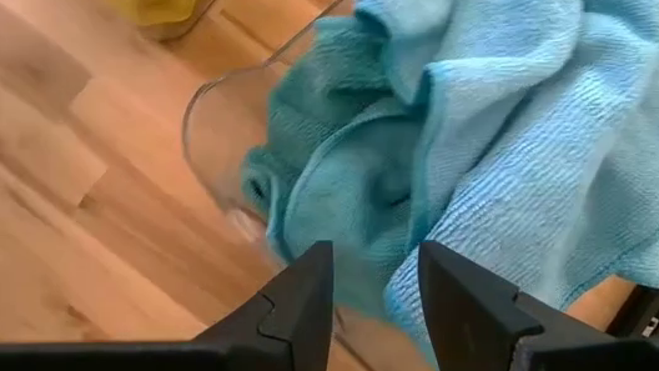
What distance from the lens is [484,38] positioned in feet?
0.492

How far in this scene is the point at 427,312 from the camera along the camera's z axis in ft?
0.316

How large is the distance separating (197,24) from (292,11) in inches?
2.69

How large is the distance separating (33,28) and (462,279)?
34.4 centimetres

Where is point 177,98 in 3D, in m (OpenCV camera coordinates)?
(-0.106, -0.061, 0.288)

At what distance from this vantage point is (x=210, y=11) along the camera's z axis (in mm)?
294

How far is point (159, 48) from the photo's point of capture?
0.291 meters

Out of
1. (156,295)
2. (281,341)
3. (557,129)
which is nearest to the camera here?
(281,341)

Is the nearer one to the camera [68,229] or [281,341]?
[281,341]

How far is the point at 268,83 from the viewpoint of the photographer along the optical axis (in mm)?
290

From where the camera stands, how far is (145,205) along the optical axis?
0.282 metres

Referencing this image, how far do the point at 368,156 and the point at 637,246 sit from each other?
0.119m

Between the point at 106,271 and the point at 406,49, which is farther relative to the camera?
the point at 106,271

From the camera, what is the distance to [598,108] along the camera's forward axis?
0.455ft

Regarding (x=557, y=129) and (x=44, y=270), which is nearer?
(x=557, y=129)

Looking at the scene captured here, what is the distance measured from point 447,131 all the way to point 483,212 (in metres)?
0.030

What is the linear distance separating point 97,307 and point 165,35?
19.4 cm

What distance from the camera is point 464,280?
3.07 inches

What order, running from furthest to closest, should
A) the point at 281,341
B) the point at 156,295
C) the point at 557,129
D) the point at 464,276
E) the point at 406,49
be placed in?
1. the point at 156,295
2. the point at 406,49
3. the point at 557,129
4. the point at 464,276
5. the point at 281,341

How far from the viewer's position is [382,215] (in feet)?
0.559

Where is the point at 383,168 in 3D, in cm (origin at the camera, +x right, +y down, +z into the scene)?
(2.3, -0.7, 17.1)

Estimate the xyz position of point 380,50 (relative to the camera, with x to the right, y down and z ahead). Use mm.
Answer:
(21, -55, 166)
